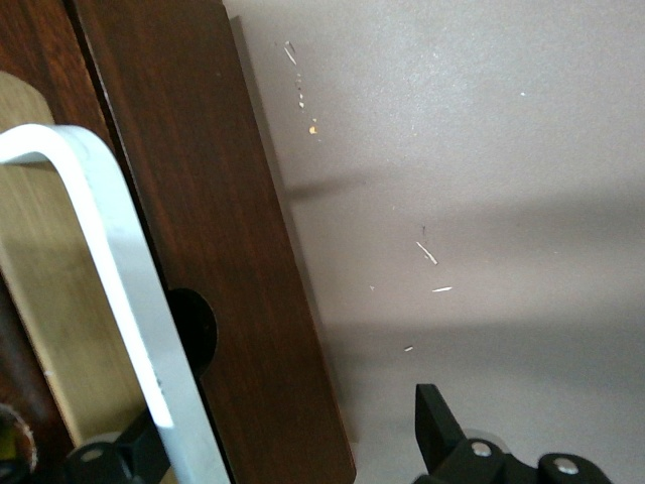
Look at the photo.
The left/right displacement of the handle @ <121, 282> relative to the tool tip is 4.6 cm left.
